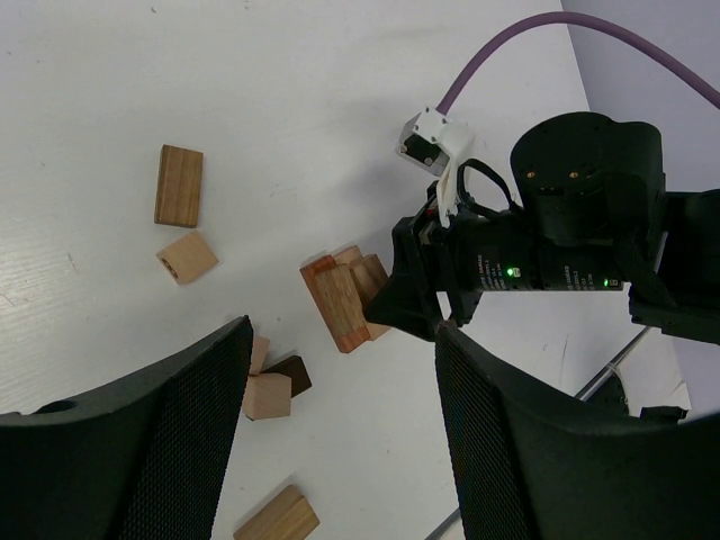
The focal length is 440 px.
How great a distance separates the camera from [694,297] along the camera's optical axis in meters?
0.237

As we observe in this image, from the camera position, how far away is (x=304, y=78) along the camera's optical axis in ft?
1.363

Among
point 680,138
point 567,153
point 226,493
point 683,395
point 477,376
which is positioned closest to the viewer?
point 477,376

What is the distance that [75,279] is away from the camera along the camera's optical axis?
0.307m

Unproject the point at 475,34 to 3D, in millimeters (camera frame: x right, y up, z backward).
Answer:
(148, 301, -551)

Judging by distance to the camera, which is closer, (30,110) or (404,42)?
(30,110)

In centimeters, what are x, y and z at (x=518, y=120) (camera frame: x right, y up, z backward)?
(21.4, 20.3, -58.6)

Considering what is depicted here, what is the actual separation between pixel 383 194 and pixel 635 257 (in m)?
0.259

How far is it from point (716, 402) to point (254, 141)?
87.0cm

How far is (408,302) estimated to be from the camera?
35.6 centimetres

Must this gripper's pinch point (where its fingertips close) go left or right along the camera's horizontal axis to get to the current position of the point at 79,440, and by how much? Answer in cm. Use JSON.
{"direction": "left", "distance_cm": 3.3}

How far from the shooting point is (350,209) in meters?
0.434

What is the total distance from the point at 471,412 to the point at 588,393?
2.052 ft

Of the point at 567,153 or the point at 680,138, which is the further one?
the point at 680,138

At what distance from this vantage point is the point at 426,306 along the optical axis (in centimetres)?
33.4

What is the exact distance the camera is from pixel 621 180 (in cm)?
21.7

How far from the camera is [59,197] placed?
30.5cm

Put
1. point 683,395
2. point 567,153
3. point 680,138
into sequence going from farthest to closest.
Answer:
point 683,395
point 680,138
point 567,153

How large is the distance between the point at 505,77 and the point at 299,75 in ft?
1.010

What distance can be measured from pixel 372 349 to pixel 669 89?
58.8 cm

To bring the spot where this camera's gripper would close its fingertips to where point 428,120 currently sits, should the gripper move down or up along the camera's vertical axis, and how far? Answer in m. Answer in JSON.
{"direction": "up", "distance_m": 0.119}

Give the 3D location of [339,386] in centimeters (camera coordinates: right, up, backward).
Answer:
(-1.8, -10.7, -41.5)

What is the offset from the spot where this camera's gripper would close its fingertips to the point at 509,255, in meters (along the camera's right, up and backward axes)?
(0.109, 0.029, -0.152)

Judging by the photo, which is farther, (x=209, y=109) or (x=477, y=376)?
(x=209, y=109)

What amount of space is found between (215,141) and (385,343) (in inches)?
9.72

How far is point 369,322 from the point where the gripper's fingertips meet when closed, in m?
0.249

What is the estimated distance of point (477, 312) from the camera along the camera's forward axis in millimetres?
521
